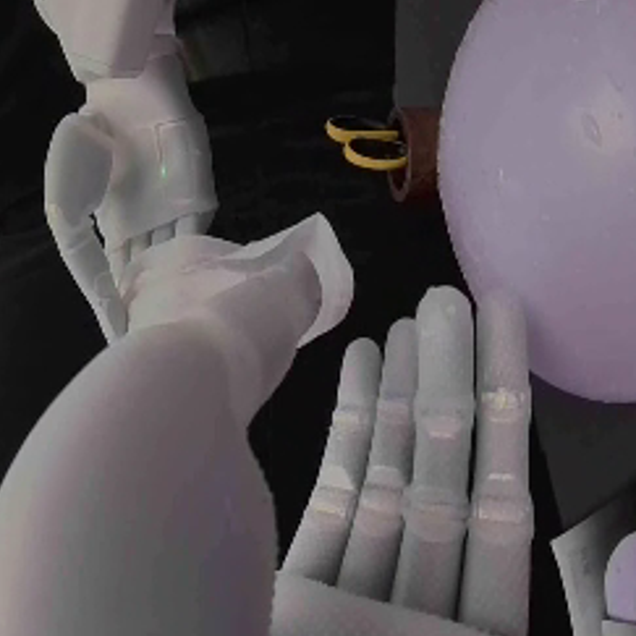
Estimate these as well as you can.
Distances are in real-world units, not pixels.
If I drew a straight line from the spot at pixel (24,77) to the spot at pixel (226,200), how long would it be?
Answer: 82.3 cm
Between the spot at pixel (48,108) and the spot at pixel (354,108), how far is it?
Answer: Straight line: 104.8 cm.
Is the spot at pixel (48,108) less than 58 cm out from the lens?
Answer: nope
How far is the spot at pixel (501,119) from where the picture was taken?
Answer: The camera is 12.1 cm from the spot at pixel (501,119).
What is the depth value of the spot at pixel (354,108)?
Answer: Looks like 114.0 cm.
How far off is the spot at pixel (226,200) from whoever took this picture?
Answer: Roughly 99.7 cm.
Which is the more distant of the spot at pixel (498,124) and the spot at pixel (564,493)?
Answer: The spot at pixel (564,493) sits farther back.
